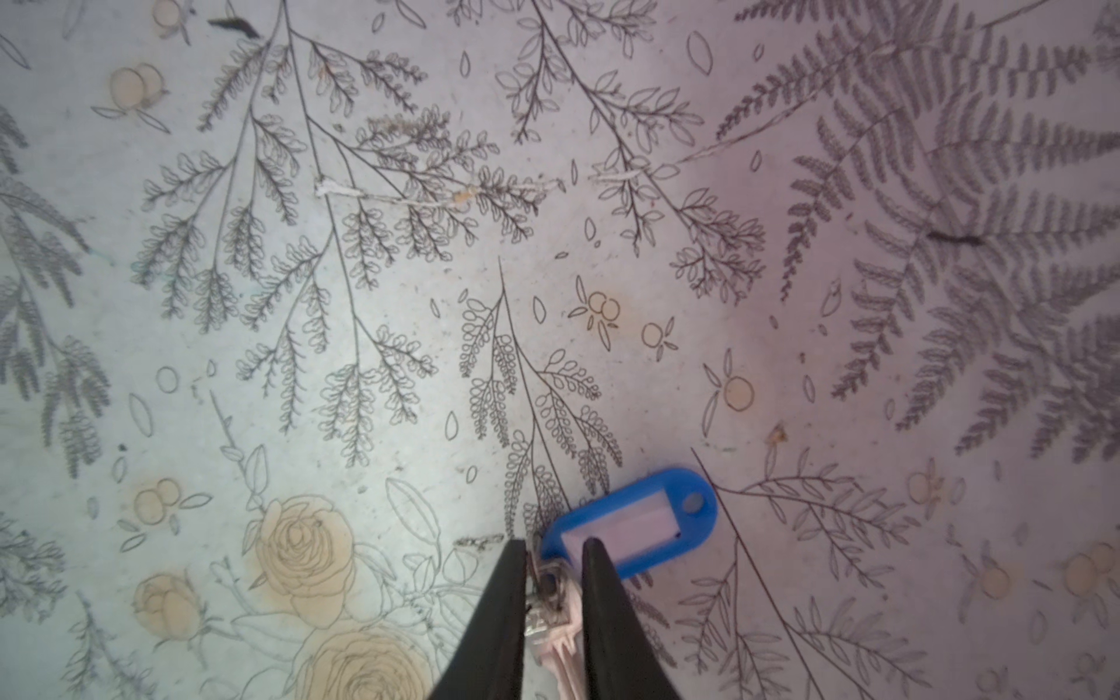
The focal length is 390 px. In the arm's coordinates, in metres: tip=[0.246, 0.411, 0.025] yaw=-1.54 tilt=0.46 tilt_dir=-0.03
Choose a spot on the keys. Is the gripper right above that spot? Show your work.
Keys: at (546, 599)
Going straight down, the gripper lands at: (548, 542)
Offset right in the image ≈ -0.001 m
Offset up in the image ≈ -0.013 m
Image right, in the arm's axes = (cos(yaw), sin(yaw)) = (cos(-1.54), sin(-1.54)) = (0.031, -1.000)
Image up, in the arm's axes = (-sin(yaw), cos(yaw)) = (1.000, 0.031)
Move = offset right × image right + offset up × image up = -0.001 × (0.031, -1.000) + (-0.013) × (1.000, 0.031) = (-0.013, 0.001) m
New position = tip + move = (0.246, 0.411) + (-0.013, 0.001) = (0.233, 0.412) m
Length of the move = √((-0.013)² + 0.001²) = 0.013 m
Lined up (within 0.02 m)? 0.013 < 0.02, so yes
